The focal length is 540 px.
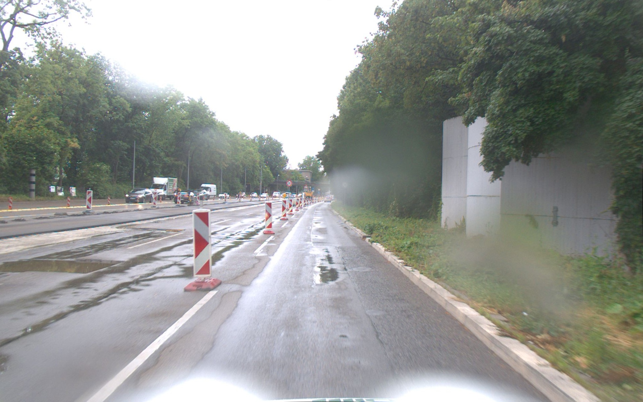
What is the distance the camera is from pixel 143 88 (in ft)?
213

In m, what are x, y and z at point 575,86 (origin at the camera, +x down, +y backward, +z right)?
(-2.04, -10.36, 4.76)

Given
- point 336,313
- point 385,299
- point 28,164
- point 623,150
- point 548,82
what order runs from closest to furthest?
point 336,313, point 385,299, point 623,150, point 548,82, point 28,164

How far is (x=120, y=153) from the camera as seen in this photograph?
61672mm

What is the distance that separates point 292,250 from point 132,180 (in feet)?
215

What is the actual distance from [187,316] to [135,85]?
63810mm

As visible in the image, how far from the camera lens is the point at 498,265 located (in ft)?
36.2

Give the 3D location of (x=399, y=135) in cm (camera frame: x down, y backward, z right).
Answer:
(-335, -3043, 410)

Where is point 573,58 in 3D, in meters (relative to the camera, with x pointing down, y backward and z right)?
(-2.62, -10.66, 4.87)

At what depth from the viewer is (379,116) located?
37897mm

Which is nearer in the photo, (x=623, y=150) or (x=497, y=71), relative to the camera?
(x=623, y=150)

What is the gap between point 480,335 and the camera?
620 centimetres

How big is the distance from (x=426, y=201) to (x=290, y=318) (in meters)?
26.6

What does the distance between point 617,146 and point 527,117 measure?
1864 millimetres

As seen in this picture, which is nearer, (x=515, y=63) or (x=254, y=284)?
(x=254, y=284)

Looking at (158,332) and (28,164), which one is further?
(28,164)

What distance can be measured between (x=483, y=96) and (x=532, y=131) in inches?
79.5

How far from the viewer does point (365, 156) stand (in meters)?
39.0

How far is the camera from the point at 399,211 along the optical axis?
32.6 meters

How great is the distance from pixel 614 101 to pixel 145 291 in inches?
357

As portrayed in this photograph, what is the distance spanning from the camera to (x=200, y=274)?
29.5ft

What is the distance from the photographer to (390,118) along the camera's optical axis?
30.8m

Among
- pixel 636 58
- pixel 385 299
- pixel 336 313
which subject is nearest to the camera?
pixel 336 313
